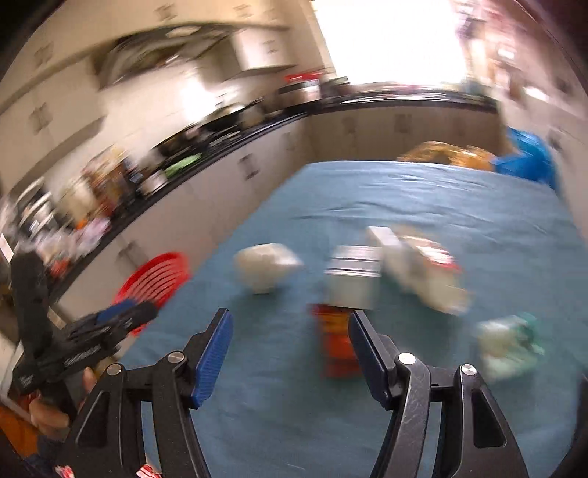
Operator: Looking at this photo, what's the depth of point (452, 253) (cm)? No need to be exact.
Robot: 23 cm
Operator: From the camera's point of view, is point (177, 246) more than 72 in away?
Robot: No
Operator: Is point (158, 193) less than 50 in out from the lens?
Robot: Yes
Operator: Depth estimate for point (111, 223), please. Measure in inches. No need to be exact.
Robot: 28 in
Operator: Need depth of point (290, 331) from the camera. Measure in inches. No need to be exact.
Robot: 9 in
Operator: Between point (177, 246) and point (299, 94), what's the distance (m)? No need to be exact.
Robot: 1.39 m
